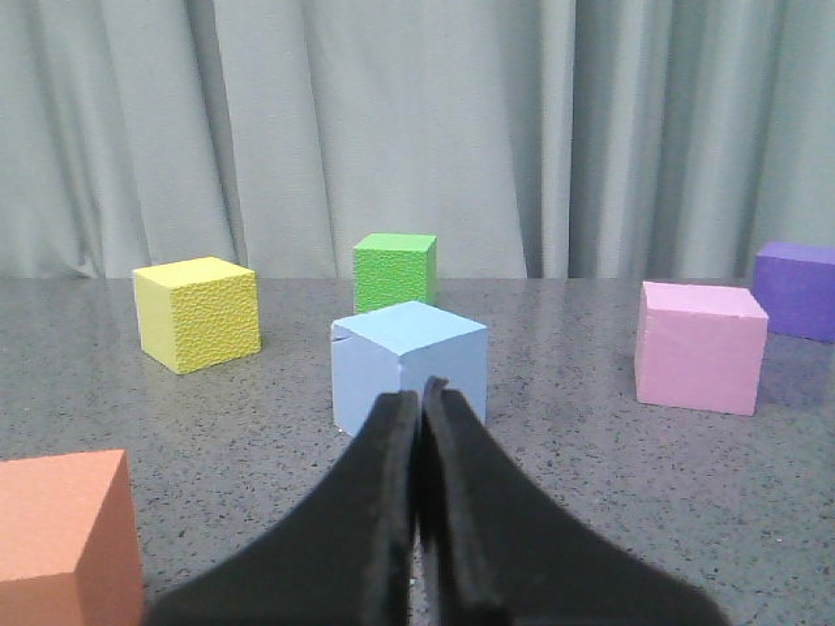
From the image, the width of the yellow cube at column 198, row 303 is estimated at 8.2 cm.
Out of the purple cube at column 792, row 273 and the yellow cube at column 198, row 303, closest to the camera is the yellow cube.
The estimated distance from the purple cube at column 792, row 273 to the orange cube at column 71, row 567 is 49.4 cm.
From the viewpoint of this photo, the orange cube at column 71, row 567 is 16.0 cm away.
